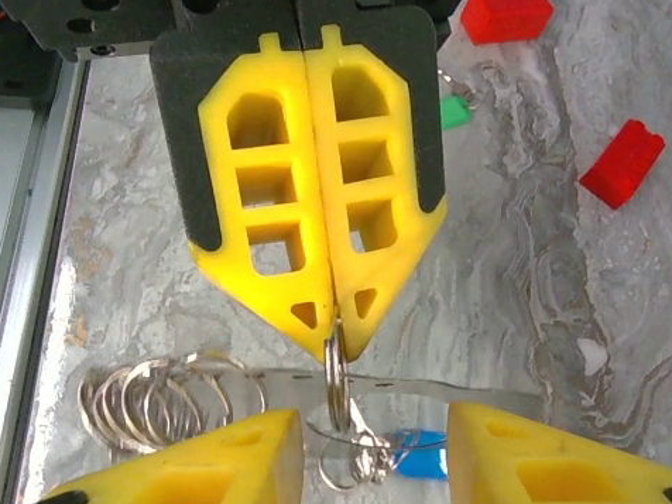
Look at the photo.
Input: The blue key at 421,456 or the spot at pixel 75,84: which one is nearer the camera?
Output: the blue key at 421,456
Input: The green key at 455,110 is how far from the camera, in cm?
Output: 37.1 cm
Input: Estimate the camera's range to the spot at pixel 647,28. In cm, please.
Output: 45.4 cm
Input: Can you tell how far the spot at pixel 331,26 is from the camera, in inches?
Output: 3.8 in
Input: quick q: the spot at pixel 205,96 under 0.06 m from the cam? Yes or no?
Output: no
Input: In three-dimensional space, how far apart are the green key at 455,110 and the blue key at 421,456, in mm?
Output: 224 mm
